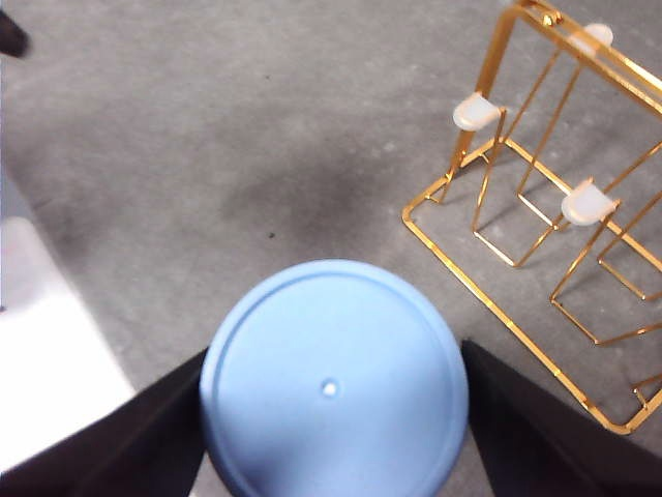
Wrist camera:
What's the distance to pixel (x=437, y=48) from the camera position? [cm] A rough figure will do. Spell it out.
forty-eight centimetres
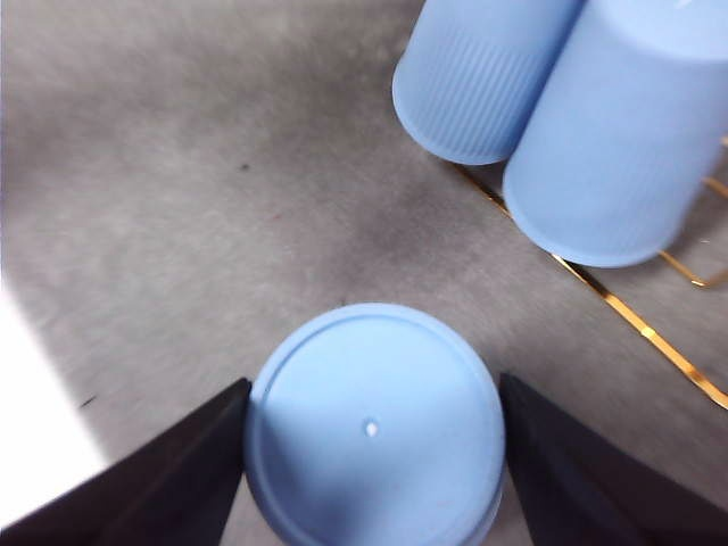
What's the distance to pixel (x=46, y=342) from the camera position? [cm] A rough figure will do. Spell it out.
twenty-nine centimetres
